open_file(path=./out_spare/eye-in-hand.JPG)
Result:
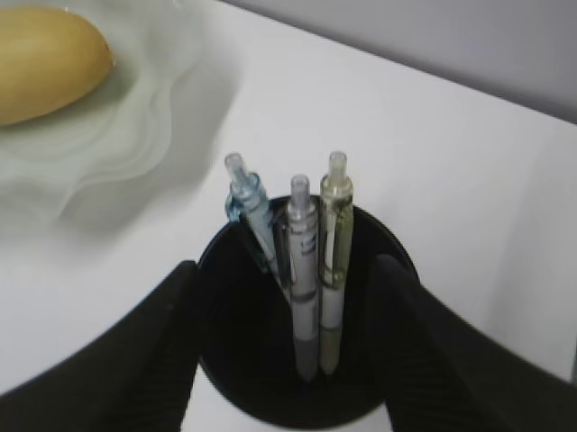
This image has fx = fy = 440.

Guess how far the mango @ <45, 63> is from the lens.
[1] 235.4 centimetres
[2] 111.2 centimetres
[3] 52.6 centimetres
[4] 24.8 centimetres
4
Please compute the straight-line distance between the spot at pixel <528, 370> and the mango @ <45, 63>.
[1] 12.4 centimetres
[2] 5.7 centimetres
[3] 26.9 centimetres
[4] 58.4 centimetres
3
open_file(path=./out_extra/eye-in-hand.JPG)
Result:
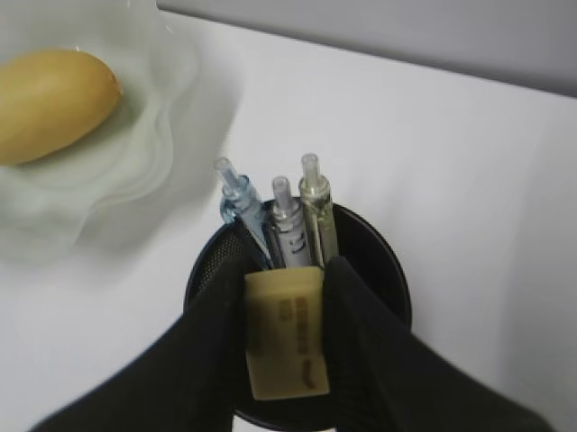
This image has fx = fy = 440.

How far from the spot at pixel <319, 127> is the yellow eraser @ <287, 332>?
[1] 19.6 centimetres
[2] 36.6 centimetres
1
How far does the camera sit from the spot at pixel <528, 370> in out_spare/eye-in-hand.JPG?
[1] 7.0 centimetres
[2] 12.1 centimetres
1
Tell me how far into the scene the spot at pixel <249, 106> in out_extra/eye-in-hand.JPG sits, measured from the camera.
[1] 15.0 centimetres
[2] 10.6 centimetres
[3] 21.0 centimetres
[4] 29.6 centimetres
4
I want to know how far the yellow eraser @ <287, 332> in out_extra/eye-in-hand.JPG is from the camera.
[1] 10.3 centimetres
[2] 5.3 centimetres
1
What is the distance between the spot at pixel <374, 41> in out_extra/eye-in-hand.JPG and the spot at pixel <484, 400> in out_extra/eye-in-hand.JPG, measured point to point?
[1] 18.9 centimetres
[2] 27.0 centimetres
2
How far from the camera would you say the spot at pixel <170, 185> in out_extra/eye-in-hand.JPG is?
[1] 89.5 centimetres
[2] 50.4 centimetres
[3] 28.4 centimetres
3
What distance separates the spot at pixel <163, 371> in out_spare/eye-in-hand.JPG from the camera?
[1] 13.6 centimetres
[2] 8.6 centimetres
2
